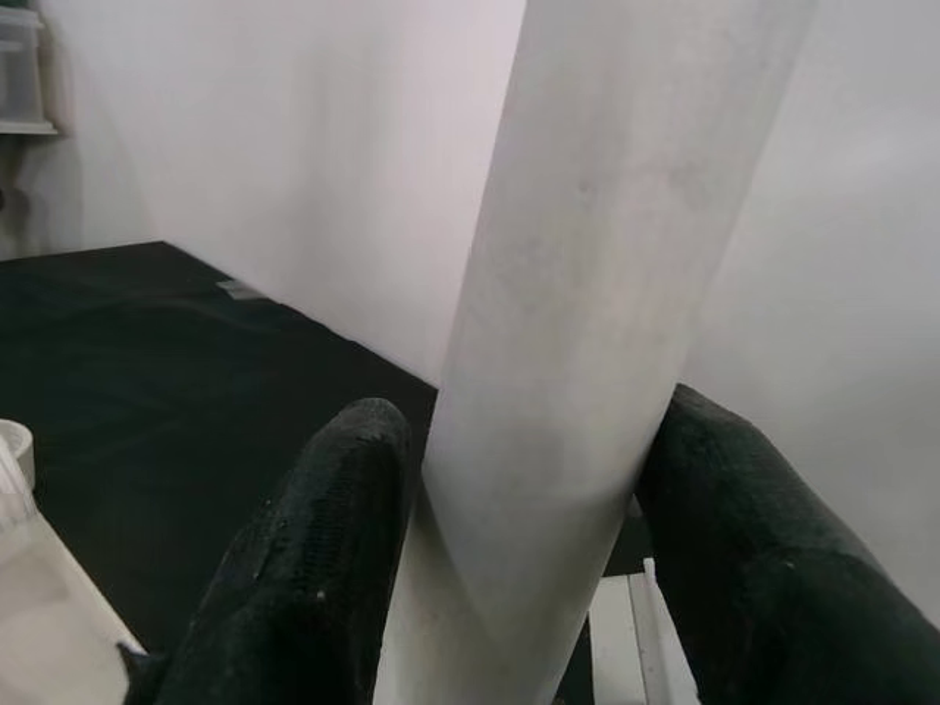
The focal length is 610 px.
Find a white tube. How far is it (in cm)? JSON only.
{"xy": [641, 102], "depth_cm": 6.1}
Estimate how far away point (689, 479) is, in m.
0.075
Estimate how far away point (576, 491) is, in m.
0.076
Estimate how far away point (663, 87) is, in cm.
6.1
